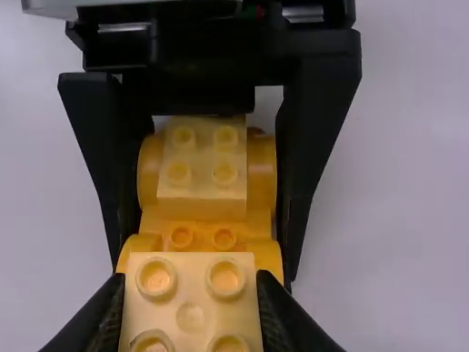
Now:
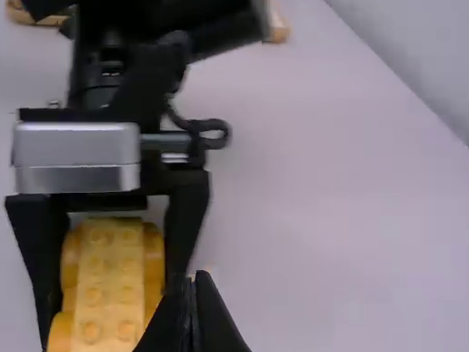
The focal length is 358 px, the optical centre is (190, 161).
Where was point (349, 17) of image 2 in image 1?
out of view
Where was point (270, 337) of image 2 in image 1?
[443, 295]
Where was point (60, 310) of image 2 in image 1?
[136, 232]
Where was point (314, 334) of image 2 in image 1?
out of view
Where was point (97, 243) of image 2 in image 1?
[183, 145]
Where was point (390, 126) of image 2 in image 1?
out of view
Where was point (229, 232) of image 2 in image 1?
[372, 144]
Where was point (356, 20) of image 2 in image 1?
out of view
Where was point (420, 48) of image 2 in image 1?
out of view
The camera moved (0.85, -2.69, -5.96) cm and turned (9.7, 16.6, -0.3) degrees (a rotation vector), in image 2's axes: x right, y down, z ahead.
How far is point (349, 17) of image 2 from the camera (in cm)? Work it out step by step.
In image 1: out of view, so can't triangulate
Depth ≈ 61.0 cm
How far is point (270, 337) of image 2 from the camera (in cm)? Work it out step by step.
In image 1: (443, 295)
Lens distortion: small
Corrected for the turn = (443, 295) rotated by (-9.7, -16.6, 0.3) degrees = (322, 345)
Parallax in x = 322 − 270 = 52 px
Pixels from centre = 322 − 190 = 132 px
Depth = (focal length × move right − pixels from centre × move ahead) / parallax = (358 × 0.85 − 132 × (-5.96)) / 52 = (304.3 − (-786.72)) / 52 = 1091.02 / 52 = 21.0 cm
